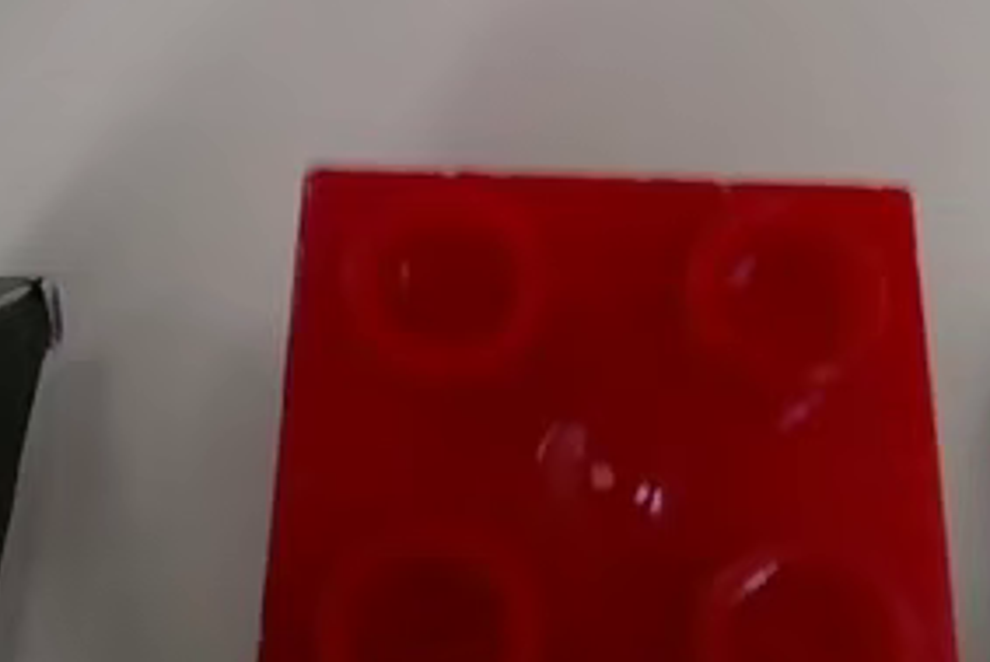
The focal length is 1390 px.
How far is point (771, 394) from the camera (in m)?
0.07
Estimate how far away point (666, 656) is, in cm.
6.6
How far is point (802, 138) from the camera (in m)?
0.11
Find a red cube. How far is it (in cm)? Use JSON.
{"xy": [610, 569], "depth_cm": 6.8}
